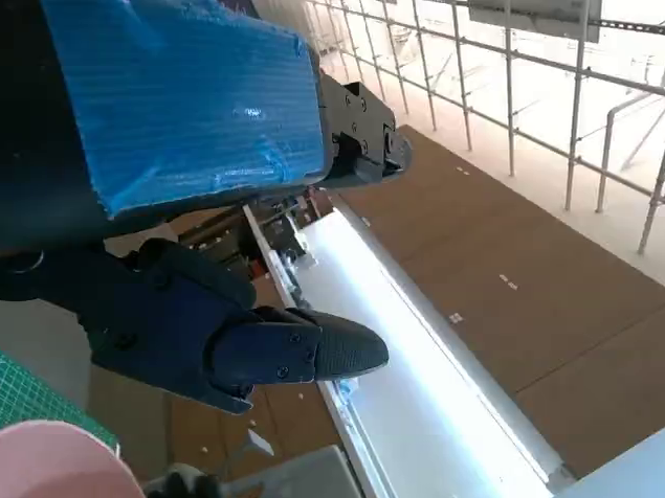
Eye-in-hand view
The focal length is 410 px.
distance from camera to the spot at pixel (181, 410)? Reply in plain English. Relative to the camera, the spot at pixel (181, 410) sits at a depth of 82.8in.
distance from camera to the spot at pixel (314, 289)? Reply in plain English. Relative to the camera, the spot at pixel (314, 289) sits at a depth of 121.5in.
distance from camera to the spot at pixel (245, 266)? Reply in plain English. Relative to the camera, the spot at pixel (245, 266) sits at a depth of 120.4in.
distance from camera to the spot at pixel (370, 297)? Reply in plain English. Relative to the camera, the spot at pixel (370, 297) sits at a depth of 111.8in.
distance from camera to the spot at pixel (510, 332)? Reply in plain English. Relative to the camera, the spot at pixel (510, 332) sits at a depth of 79.4in.
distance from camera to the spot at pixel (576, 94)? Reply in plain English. Relative to the camera, the spot at pixel (576, 94) sits at a depth of 101.9in.
